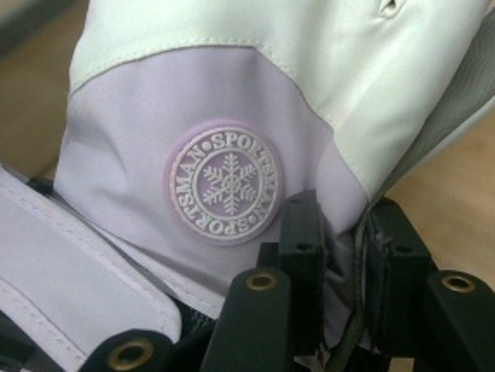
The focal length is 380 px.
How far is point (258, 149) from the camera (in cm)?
9.0
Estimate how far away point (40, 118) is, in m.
0.228
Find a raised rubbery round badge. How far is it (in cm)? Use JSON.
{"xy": [225, 180], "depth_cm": 8.9}
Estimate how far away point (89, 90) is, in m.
0.082
